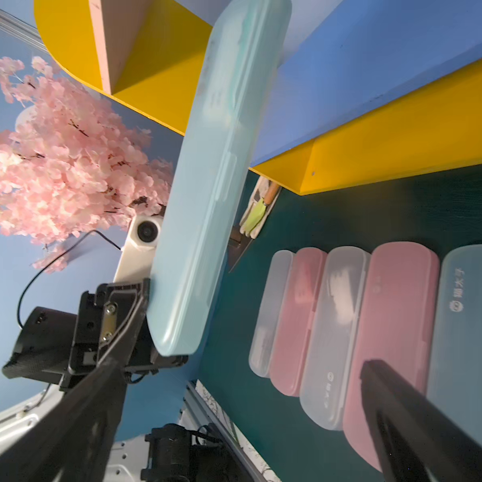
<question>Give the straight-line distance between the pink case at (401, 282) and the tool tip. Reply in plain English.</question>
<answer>Distance from the claw tips to the pink case at (401, 282) is estimated at 10.9 inches.</answer>
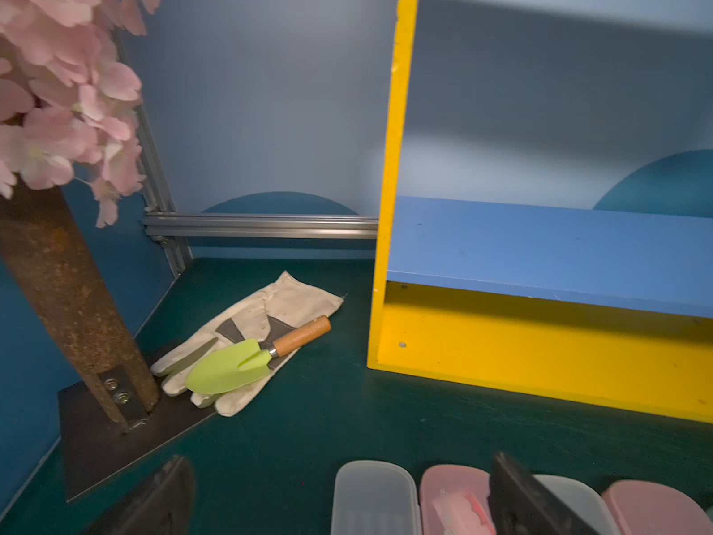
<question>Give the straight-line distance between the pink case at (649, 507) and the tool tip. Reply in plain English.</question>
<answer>Distance from the claw tips to the pink case at (649, 507) is estimated at 13.6 inches.</answer>
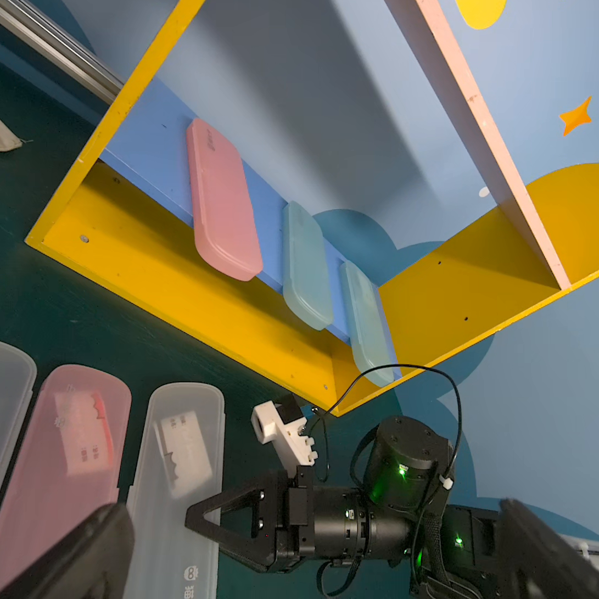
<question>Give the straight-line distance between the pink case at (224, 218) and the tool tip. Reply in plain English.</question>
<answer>Distance from the claw tips to the pink case at (224, 218) is estimated at 12.6 inches.</answer>
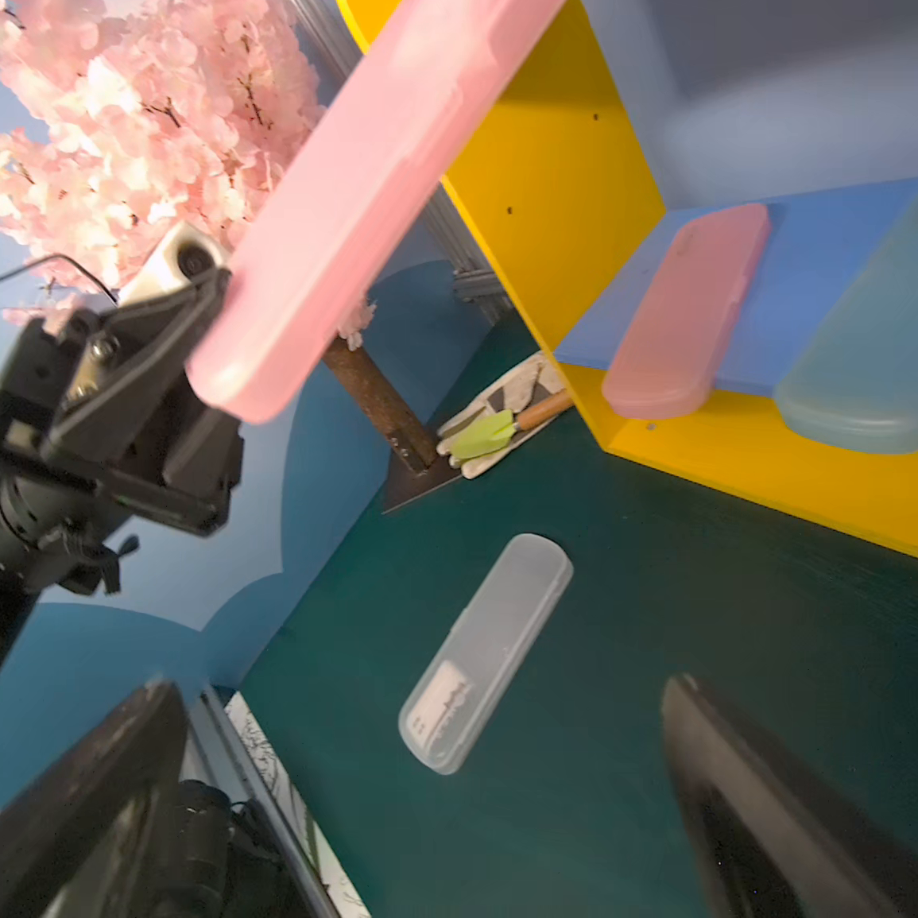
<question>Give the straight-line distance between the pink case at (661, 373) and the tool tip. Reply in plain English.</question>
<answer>Distance from the claw tips to the pink case at (661, 373) is estimated at 13.9 inches.</answer>
